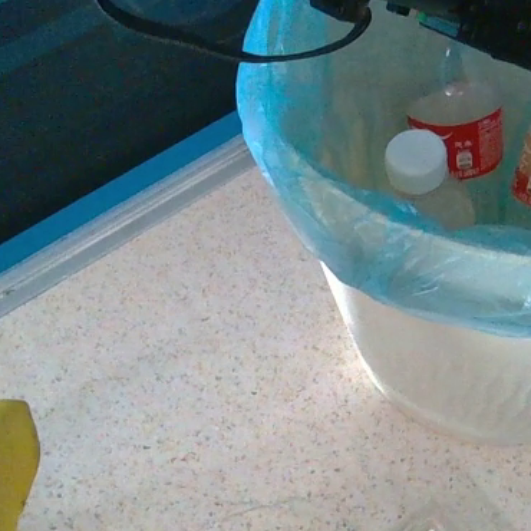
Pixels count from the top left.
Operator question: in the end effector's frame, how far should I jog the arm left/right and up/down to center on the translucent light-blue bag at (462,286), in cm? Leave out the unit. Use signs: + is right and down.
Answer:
[5.5, 3.0]
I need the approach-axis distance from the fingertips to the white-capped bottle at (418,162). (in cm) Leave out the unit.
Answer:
20.5
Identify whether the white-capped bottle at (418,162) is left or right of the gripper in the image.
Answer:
right
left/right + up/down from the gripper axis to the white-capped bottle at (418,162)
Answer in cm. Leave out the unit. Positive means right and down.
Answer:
[6.3, 3.0]
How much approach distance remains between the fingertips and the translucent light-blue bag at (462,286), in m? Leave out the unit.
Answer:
0.088
